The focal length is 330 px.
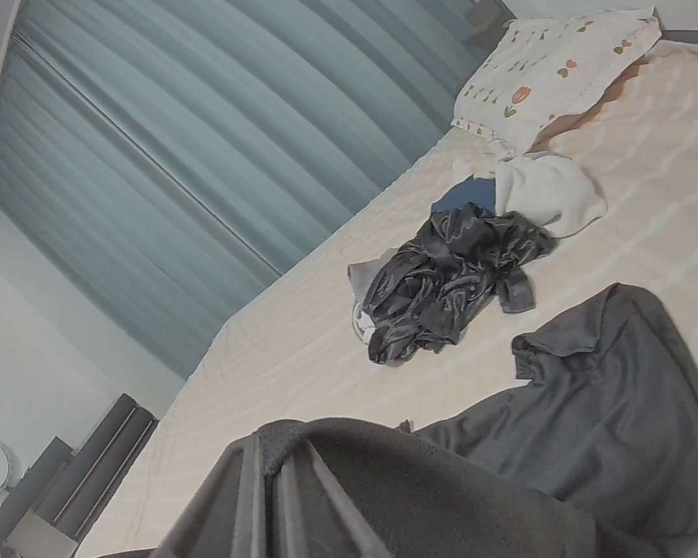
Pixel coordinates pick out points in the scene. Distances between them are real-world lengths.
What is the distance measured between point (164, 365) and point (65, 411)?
0.992 meters

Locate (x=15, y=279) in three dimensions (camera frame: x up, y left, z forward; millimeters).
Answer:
(-33, 2718, 1865)

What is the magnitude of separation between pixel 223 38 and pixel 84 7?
3.139 ft

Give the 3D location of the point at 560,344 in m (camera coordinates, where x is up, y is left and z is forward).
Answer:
(-0.068, -0.227, 0.338)

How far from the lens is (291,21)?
1271mm

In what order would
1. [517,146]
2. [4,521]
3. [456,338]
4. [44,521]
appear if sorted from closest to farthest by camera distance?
1. [456,338]
2. [517,146]
3. [4,521]
4. [44,521]

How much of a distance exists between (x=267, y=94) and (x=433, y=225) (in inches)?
51.72

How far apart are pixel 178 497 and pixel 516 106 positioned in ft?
3.831

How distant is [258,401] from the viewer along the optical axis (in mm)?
785

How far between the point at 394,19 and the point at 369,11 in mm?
113

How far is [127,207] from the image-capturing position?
1850mm

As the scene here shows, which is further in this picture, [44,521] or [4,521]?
[44,521]

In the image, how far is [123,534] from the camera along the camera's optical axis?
65.2cm

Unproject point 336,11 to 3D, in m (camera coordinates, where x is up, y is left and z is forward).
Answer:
(1.185, -0.011, 1.251)

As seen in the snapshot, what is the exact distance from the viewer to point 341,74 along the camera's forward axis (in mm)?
1403

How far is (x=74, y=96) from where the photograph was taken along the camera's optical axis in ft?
4.690

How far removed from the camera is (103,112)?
4.902 ft

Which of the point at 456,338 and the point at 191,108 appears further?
the point at 191,108

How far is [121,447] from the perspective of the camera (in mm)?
2053

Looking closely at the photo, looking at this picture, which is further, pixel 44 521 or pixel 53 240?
pixel 53 240

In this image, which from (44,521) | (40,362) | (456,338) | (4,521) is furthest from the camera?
(40,362)

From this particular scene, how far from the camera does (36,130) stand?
154.0 centimetres

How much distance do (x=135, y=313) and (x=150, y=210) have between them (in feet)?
3.483
